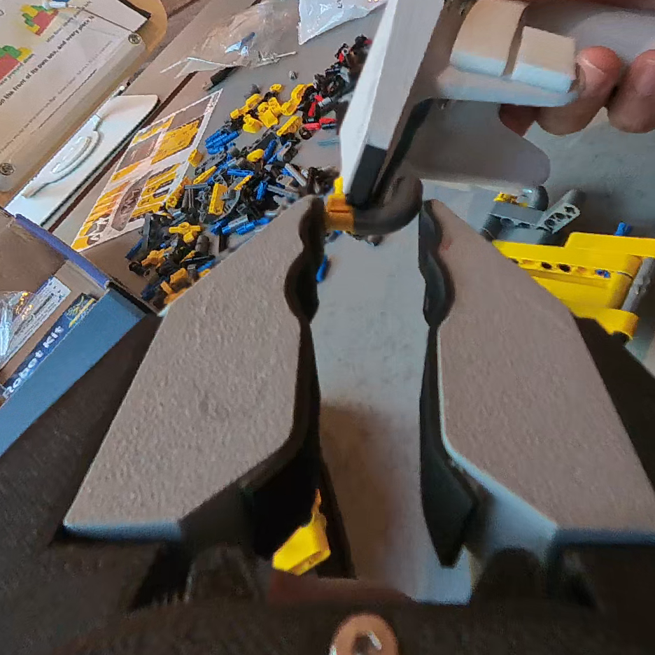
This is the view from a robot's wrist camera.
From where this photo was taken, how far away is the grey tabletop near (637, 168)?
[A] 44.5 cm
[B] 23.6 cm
B
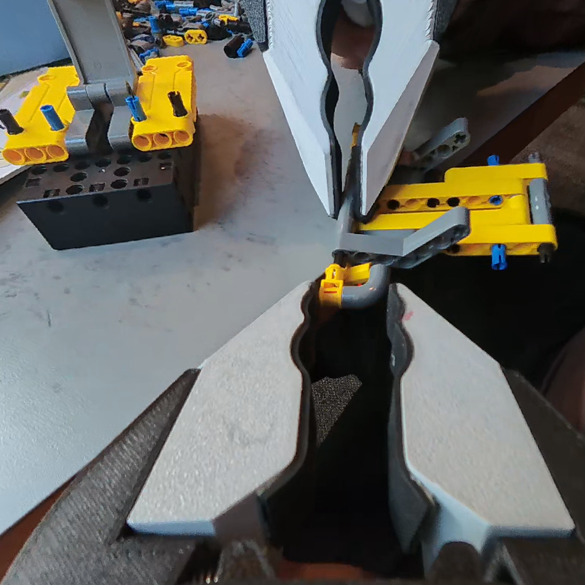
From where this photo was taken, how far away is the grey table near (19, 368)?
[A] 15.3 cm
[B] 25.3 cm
A
